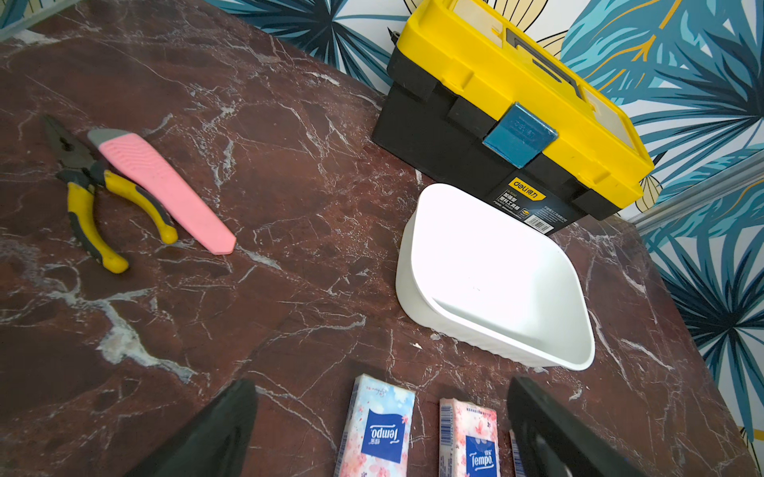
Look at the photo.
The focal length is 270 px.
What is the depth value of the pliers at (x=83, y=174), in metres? 0.223 m
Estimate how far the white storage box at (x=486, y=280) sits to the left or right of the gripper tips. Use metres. right 0.146 m
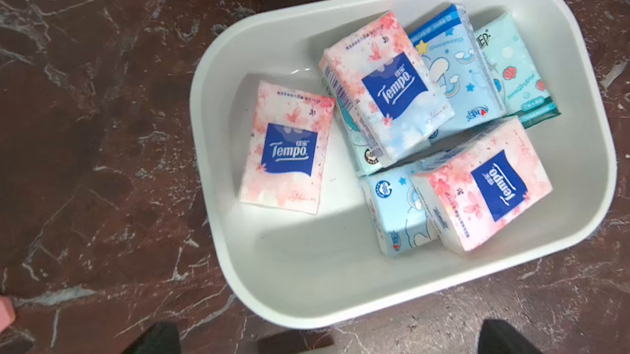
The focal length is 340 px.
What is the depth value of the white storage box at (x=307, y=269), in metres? 0.223 m
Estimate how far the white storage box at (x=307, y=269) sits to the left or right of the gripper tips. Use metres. left 0.014 m
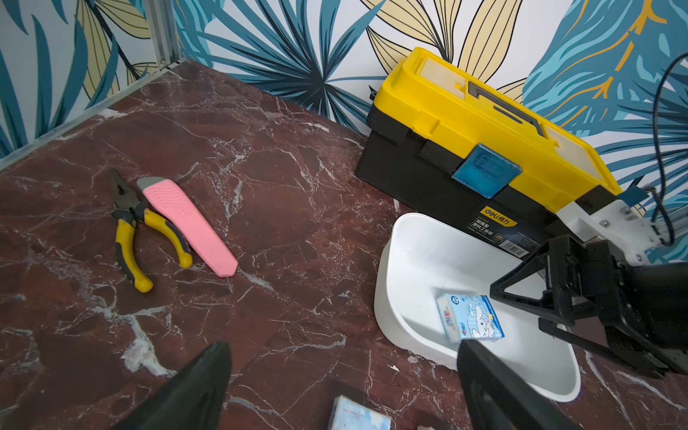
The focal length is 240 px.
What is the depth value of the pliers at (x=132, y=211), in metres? 0.268 m
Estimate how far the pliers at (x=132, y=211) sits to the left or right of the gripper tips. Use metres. left 0.235 m
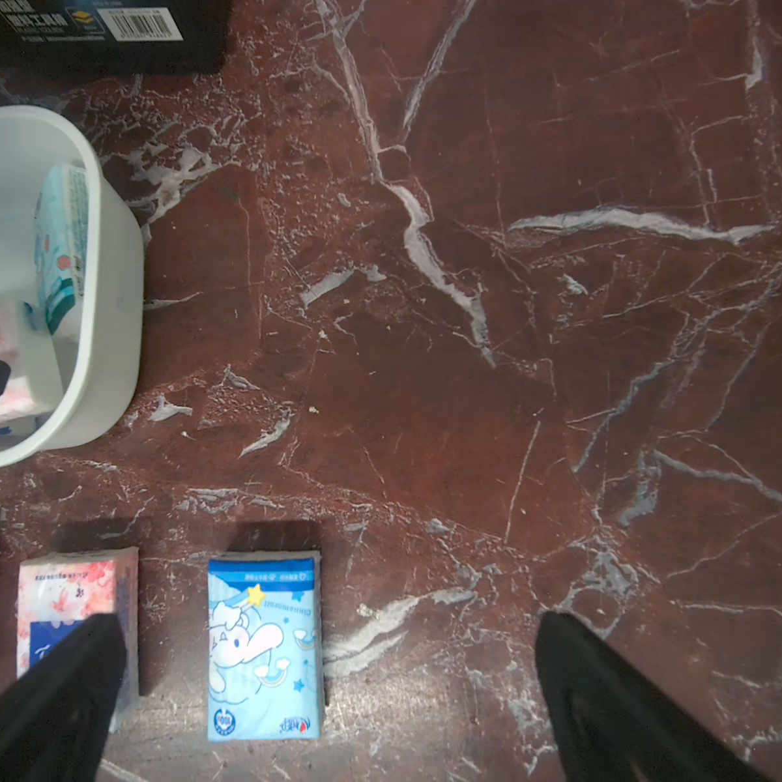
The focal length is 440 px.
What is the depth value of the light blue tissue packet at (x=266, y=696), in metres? 0.201 m
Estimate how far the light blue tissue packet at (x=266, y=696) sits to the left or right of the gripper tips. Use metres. left 0.029 m
